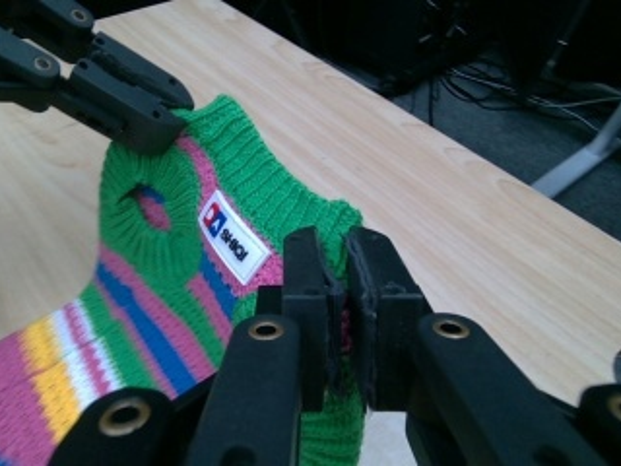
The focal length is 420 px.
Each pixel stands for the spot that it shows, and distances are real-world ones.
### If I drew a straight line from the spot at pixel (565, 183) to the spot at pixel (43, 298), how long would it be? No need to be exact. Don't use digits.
One hundred twenty-eight centimetres

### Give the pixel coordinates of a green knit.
(169, 241)

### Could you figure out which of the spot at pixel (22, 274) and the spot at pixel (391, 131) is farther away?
The spot at pixel (391, 131)

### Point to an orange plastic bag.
Not found

